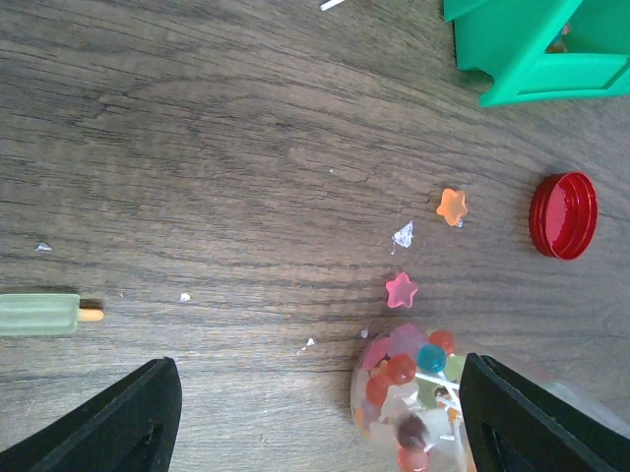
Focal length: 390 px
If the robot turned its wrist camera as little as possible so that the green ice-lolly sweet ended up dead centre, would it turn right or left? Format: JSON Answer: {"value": "left"}
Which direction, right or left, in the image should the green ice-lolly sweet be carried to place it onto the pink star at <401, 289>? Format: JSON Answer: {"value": "right"}
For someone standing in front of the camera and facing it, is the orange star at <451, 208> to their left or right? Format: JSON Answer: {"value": "left"}
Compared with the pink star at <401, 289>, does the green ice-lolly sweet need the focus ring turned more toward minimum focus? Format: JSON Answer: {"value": "yes"}
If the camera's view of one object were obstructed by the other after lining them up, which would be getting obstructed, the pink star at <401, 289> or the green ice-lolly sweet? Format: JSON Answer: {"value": "the pink star"}
